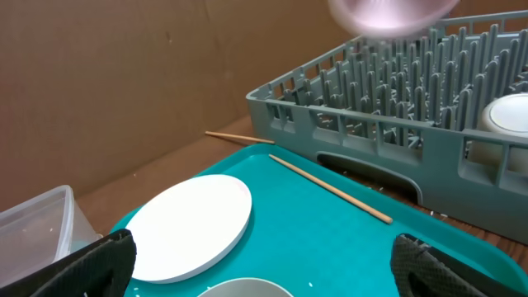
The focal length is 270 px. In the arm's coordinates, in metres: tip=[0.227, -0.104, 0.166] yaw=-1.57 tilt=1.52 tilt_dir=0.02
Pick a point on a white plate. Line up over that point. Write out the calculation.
White plate: pixel (186, 227)
Spot straight below the gripper: below the image
Error right in the image ≈ -0.152 m
Error up in the image ≈ 0.201 m
Image right, in the arm's axes = (cos(yaw), sin(yaw)) = (cos(-1.57), sin(-1.57)) = (0.001, -1.000)
Image up, in the arm's axes = (-sin(yaw), cos(yaw)) = (1.000, 0.001)
Move = error right × image right + error up × image up = -0.152 × (0.001, -1.000) + 0.201 × (1.000, 0.001) = (0.201, 0.152) m
Target = tip + move = (0.227, -0.104) + (0.201, 0.152) = (0.428, 0.048) m
Length of the move = √(0.201² + 0.152²) = 0.252 m
Already lined up (within 0.02 m)? 0.252 ≥ 0.02, so no
